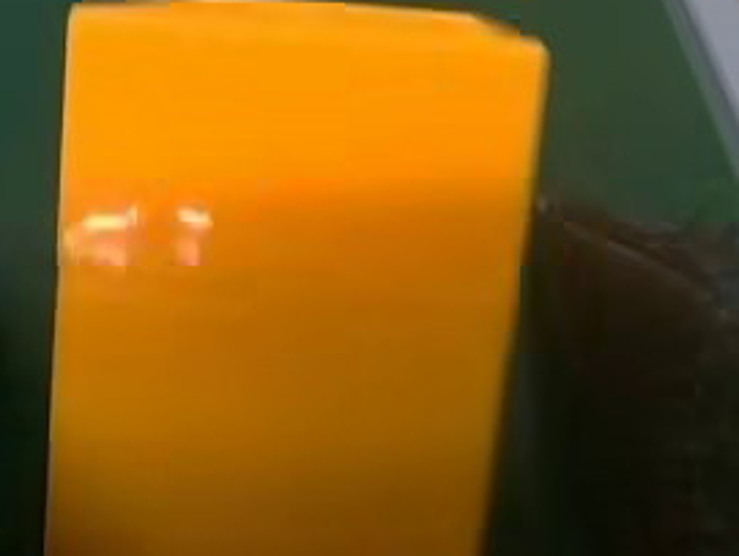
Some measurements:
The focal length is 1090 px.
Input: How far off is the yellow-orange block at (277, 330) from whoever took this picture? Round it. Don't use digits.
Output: nine centimetres
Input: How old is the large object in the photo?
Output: The photo can't show that.
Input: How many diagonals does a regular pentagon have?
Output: A regular pentagon has five diagonals.
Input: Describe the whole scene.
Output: A glossy yellow-orange object fills much of the view, with bright reflections near its left side. Behind it is a dark green surface, with a dark, blurry shape on the right and a small pale grey area in the top right corner.
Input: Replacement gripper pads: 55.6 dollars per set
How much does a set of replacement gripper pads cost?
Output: A set of replacement gripper pads costs 55.6 dollars.
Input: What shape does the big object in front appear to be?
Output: Roughly rectangular.
